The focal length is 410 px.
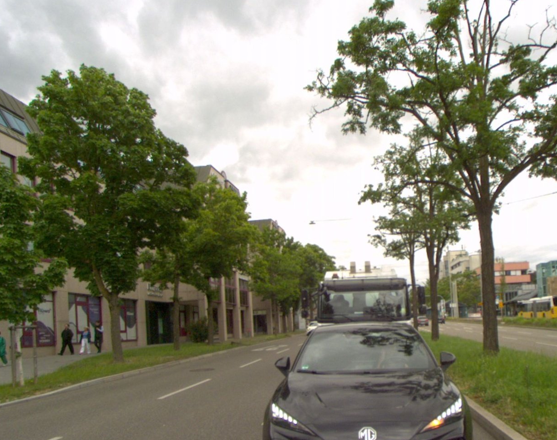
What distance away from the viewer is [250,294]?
149 ft

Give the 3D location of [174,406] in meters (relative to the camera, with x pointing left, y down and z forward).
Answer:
(2.18, 3.92, 8.62)

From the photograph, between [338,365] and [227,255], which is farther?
[227,255]

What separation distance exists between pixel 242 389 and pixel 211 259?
1865cm

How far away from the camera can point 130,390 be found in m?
11.4

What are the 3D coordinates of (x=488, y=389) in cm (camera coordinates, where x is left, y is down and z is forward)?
(-392, 305, 671)

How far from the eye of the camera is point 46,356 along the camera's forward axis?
2367cm

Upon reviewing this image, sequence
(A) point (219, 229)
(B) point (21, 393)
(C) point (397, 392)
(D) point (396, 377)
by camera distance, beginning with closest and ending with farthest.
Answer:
(C) point (397, 392), (D) point (396, 377), (B) point (21, 393), (A) point (219, 229)

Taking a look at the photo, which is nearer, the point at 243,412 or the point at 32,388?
the point at 243,412

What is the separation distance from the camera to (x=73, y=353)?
24.1 metres

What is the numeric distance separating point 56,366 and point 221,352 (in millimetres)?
7200

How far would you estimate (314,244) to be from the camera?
7266 cm

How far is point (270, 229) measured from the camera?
174ft

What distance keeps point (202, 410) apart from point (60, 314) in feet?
64.9

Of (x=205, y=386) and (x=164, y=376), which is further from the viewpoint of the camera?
(x=164, y=376)

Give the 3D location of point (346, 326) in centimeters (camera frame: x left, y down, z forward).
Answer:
(-153, 232, 882)

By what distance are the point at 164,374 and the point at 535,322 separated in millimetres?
33695

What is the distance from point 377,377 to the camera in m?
4.56

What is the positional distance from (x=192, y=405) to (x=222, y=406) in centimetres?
76

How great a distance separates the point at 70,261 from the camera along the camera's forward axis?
18.6m

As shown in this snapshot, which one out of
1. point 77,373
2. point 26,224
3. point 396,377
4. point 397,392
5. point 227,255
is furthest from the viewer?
point 227,255

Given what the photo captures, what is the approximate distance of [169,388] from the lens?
1129 cm

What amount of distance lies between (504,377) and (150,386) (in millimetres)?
9352
